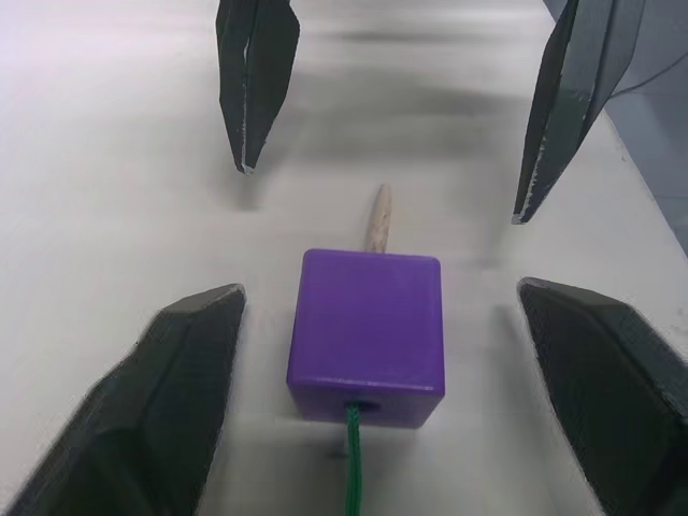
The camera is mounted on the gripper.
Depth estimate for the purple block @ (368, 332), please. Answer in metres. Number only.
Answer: 0.080
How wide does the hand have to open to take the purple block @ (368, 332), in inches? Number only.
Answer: 1.1
